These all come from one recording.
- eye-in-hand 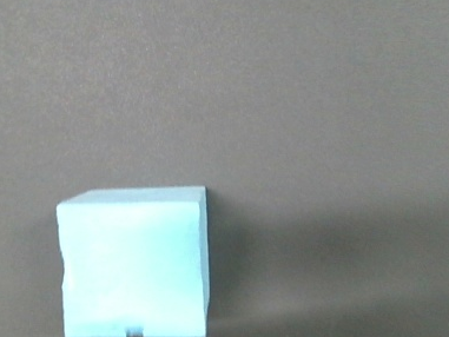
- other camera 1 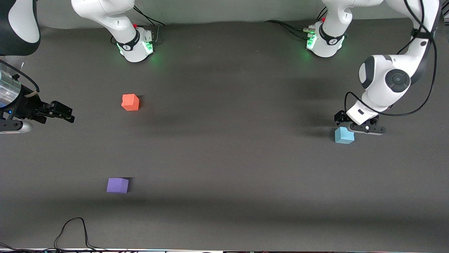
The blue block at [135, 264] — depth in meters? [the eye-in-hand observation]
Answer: 0.189 m
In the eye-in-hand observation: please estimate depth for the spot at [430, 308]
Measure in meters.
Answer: 0.248 m
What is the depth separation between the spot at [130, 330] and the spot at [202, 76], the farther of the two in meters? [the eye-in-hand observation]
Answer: 0.048 m
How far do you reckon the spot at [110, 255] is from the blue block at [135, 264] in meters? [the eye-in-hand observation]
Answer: 0.011 m
